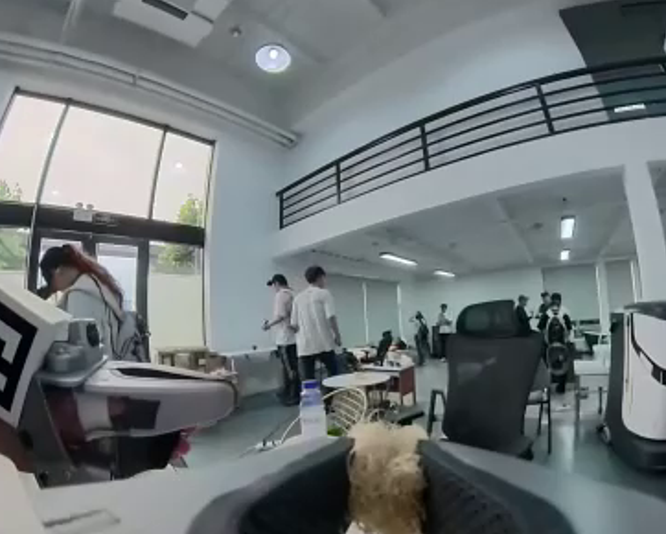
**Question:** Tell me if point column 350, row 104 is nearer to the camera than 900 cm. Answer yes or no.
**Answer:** yes

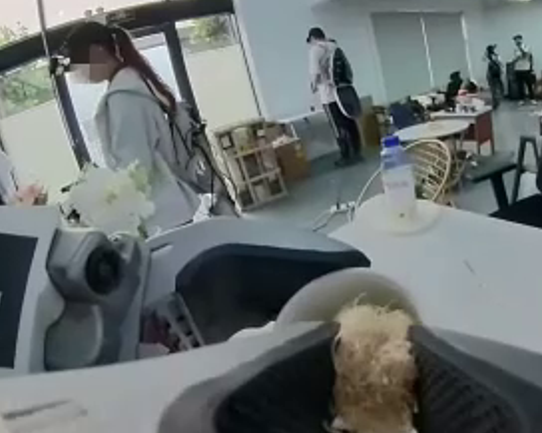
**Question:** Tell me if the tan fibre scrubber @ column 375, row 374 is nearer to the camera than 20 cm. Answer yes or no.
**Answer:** yes

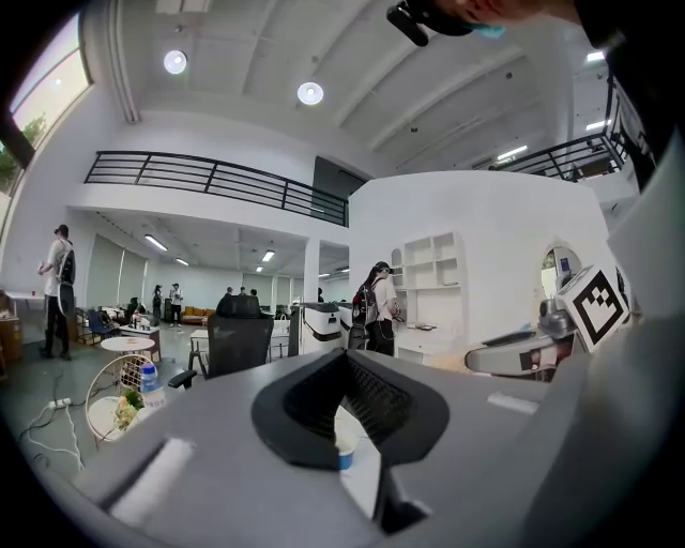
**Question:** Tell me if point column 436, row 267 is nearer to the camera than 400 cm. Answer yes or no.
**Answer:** yes

